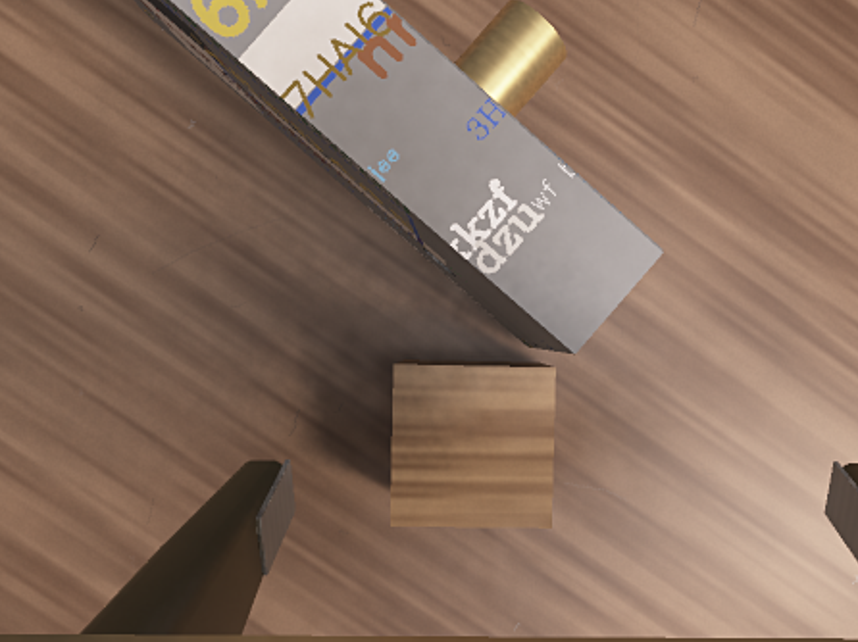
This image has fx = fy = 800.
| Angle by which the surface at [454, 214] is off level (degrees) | 0 deg |
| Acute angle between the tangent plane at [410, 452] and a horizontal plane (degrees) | 0 deg |
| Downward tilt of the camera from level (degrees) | 88 deg |
